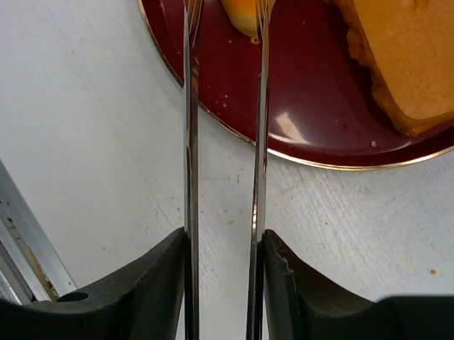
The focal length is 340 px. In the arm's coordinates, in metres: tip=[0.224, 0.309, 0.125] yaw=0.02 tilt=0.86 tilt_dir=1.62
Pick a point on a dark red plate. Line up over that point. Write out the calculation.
Dark red plate: pixel (327, 121)
Spot straight below the gripper: (236, 217)
Offset right in the picture ≈ 0.066 m
Offset up in the picture ≈ 0.071 m
Picture right, in the arm's axes = (cos(yaw), sin(yaw)) = (cos(0.02), sin(0.02)) = (1.000, 0.020)
Picture up, in the arm's axes = (-sin(yaw), cos(yaw)) = (-0.020, 1.000)
Move = offset right × picture right + offset up × picture up = 0.066 × (1.000, 0.020) + 0.071 × (-0.020, 1.000) = (0.065, 0.072) m
Target = tip + move = (0.224, 0.309) + (0.065, 0.072) = (0.289, 0.381) m
Distance to move = √(0.065² + 0.072²) = 0.097 m
Lined up already (within 0.02 m)? 0.097 ≥ 0.02, so no
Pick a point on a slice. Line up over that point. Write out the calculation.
Slice: pixel (432, 44)
Spot straight below the gripper: (236, 217)
Offset right in the picture ≈ 0.116 m
Offset up in the picture ≈ 0.107 m
Picture right, in the arm's axes = (cos(yaw), sin(yaw)) = (cos(0.02), sin(0.02)) = (1.000, 0.020)
Picture up, in the arm's axes = (-sin(yaw), cos(yaw)) = (-0.020, 1.000)
Move = offset right × picture right + offset up × picture up = 0.116 × (1.000, 0.020) + 0.107 × (-0.020, 1.000) = (0.114, 0.109) m
Target = tip + move = (0.224, 0.309) + (0.114, 0.109) = (0.338, 0.418) m
Distance to move = √(0.114² + 0.109²) = 0.158 m
Lined up already (within 0.02 m)? 0.158 ≥ 0.02, so no
